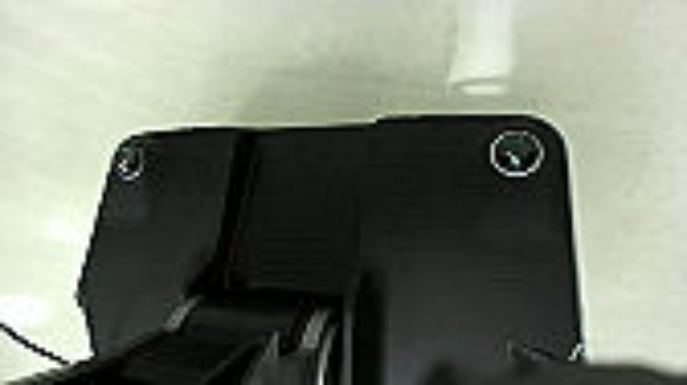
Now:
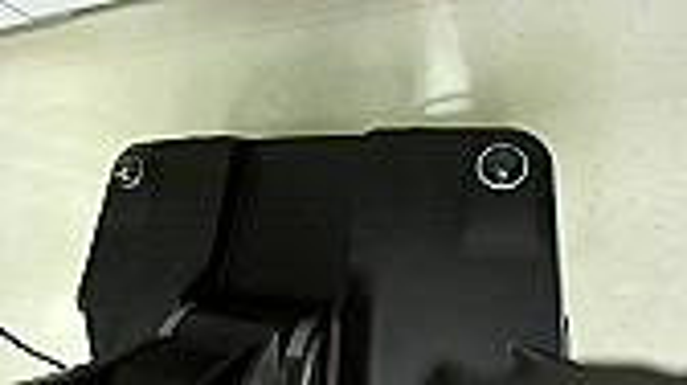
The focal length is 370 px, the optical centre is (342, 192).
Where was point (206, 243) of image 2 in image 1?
[211, 235]
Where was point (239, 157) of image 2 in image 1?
[244, 148]
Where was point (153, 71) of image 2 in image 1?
[150, 61]
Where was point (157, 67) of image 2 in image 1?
[154, 57]
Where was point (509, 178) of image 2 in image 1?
[522, 165]
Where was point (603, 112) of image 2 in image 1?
[611, 100]
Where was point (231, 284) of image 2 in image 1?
[237, 277]
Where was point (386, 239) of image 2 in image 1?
[397, 230]
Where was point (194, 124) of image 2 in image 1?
[193, 115]
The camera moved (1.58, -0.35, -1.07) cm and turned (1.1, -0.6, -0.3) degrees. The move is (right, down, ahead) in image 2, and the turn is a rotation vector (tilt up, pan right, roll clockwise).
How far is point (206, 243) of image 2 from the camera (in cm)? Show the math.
Match in image 1: (211, 235)
Lens distortion: small
Corrected for the turn = (211, 235) rotated by (-1.1, 0.6, 0.3) degrees = (215, 241)
Shift in x = 215 - 206 = 9 px, too small to triangulate
Depth: about 50.4 cm
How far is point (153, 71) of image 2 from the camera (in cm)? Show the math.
Match in image 1: (150, 61)
Lens distortion: small
Corrected for the turn = (150, 61) rotated by (-1.1, 0.6, 0.3) degrees = (157, 69)
Shift in x = 157 - 153 = 4 px, too small to triangulate
Depth: about 98.0 cm
